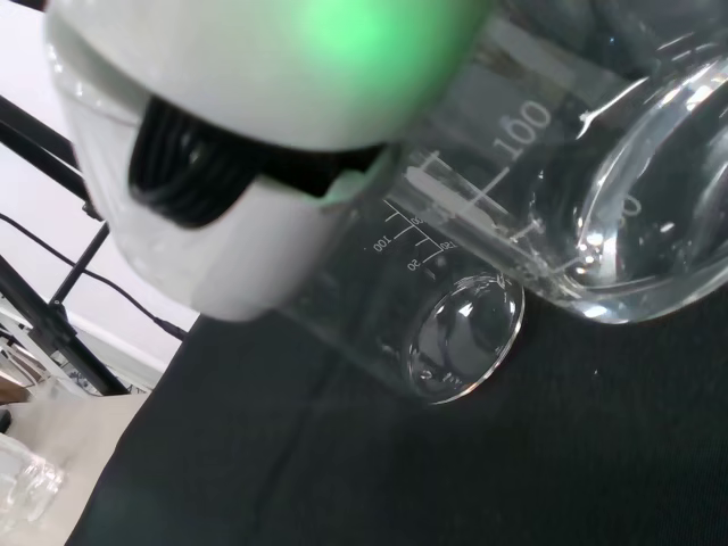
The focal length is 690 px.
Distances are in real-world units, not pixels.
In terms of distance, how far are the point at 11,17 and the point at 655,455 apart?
1.44m

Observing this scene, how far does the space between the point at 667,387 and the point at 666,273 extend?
0.04 metres

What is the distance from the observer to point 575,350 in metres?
0.21

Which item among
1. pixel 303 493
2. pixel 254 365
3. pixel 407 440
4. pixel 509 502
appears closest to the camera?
pixel 509 502

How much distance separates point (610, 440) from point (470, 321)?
86 mm

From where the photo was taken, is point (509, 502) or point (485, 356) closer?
point (509, 502)

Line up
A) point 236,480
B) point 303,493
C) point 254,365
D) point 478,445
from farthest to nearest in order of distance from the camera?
point 254,365 → point 236,480 → point 303,493 → point 478,445

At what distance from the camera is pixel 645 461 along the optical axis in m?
0.17

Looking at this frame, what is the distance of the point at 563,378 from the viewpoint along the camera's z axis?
8.14 inches

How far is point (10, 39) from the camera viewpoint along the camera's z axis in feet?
4.26

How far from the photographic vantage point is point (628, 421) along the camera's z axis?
18.0cm

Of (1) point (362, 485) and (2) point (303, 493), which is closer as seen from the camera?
(1) point (362, 485)

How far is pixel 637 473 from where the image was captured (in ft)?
0.56

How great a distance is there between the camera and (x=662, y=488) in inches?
6.39

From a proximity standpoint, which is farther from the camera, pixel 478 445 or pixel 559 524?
pixel 478 445

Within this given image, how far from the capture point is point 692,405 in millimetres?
168

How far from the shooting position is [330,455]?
0.28m

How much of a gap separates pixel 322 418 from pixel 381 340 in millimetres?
43

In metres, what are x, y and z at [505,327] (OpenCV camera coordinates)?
(0.048, 0.018, 0.241)

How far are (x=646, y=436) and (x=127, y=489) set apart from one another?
36.3 cm

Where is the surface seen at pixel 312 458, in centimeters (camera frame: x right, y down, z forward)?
(-2.3, 7.8, 29.3)

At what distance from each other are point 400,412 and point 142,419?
302mm

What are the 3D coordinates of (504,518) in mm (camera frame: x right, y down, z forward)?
(38, 68, 194)
